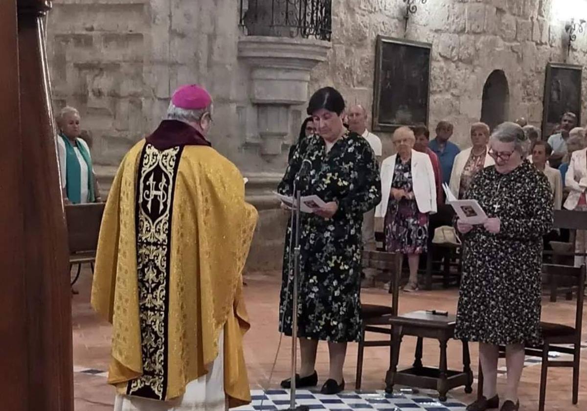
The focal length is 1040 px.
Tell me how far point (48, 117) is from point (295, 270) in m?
3.81

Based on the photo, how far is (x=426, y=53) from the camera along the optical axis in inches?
513

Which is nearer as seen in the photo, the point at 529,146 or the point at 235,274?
the point at 235,274

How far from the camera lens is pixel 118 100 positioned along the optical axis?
9.84 meters

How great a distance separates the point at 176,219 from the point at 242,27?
21.5 feet

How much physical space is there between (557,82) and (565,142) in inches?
136

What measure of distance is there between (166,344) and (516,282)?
5.89 feet

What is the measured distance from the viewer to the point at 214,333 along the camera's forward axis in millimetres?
3934

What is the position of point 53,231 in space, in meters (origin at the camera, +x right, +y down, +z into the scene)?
(-0.25, 0.03, 1.08)

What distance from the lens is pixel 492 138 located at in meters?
4.91

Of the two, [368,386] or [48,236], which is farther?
[368,386]

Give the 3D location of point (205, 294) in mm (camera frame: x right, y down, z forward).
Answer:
(-332, 334, 3922)

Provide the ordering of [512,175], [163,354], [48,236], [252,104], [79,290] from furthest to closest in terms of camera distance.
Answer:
[252,104] → [79,290] → [512,175] → [163,354] → [48,236]

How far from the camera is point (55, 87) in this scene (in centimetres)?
1002

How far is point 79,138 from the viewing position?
920 cm

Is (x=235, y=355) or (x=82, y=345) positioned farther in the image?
(x=82, y=345)

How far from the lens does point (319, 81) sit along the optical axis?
11.4m

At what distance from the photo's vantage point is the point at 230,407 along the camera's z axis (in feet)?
13.6

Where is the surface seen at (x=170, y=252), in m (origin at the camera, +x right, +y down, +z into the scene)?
(-0.47, 0.18, 3.97)

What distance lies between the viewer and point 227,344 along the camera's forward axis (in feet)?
13.3

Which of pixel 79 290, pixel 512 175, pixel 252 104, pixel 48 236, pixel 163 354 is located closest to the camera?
pixel 48 236

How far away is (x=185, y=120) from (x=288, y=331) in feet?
5.56

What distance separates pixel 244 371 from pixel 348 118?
4.75 metres
